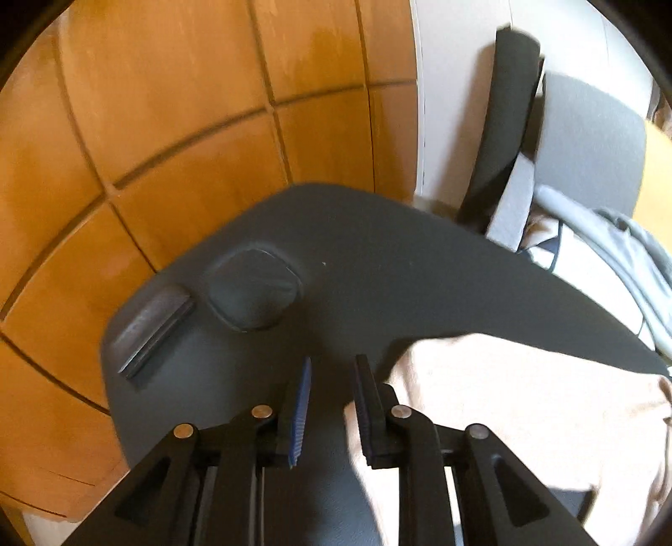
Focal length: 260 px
(1) More than 0.21 m between the camera and the flat dark bar at (151, 332)? Write 1 for yes and 0 for no.
Solution: 1
(2) Give me the depth of pixel (148, 311). Use m. Roughly is fine.
Solution: 0.30 m
(3) Looking at this photo, would you say the dark table at (420, 285) is nearer to the camera than pixel (477, 206)? Write 1 for yes and 0 for no.
Solution: 1
(4) How far is pixel (250, 143) from me, looking through this camera (m)? Roughly is fine.
Solution: 0.48 m
(5) What is the direct line distance between the dark table at (420, 285) and the flat dark bar at (151, 332) (m)? Roughly is fine.
Solution: 0.35 m
(6) I'd like to know which is nearer the camera: pixel (372, 425) or pixel (210, 424).
Solution: pixel (372, 425)
